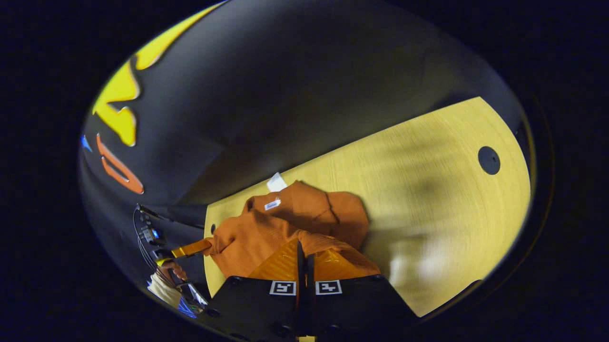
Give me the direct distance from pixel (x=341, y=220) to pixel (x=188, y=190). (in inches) 15.9 inches or so.
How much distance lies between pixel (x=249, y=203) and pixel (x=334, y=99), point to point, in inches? About 13.7 inches, straight-line.
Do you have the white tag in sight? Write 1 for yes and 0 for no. 1
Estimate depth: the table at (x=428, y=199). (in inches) The depth is 6.6 inches.
